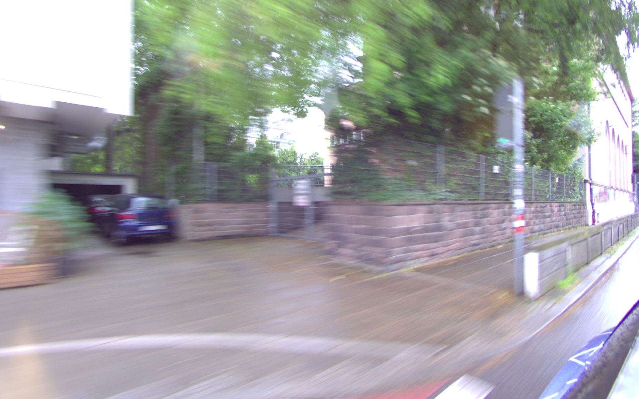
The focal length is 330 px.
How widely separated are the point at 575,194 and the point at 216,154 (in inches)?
721

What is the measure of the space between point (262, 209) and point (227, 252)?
355cm

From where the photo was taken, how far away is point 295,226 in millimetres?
13507

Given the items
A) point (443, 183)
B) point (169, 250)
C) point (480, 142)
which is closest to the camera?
point (443, 183)

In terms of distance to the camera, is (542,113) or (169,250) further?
(542,113)

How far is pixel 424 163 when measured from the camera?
754 cm

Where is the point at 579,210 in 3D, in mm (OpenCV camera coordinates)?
(13982, 767, 17492)

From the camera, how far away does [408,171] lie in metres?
7.08

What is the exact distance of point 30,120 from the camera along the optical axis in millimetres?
7881

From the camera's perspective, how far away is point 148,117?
1513cm

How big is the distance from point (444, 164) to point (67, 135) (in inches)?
464

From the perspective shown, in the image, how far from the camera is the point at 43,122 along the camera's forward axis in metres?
9.17

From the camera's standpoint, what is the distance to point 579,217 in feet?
57.3

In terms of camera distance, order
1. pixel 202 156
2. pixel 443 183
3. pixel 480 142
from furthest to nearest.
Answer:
pixel 202 156, pixel 480 142, pixel 443 183

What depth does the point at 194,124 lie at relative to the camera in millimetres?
11229

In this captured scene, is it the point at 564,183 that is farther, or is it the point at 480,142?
the point at 564,183

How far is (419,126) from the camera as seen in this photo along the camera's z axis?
7330 mm

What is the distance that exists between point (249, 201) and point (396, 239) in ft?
21.1

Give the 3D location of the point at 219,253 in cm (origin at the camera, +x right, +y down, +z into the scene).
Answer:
(-250, 145, 859)

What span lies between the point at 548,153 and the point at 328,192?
1216 centimetres

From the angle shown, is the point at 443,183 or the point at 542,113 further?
the point at 542,113

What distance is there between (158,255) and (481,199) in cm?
887

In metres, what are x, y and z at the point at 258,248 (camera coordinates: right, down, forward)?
(-1.58, 1.43, 9.20)
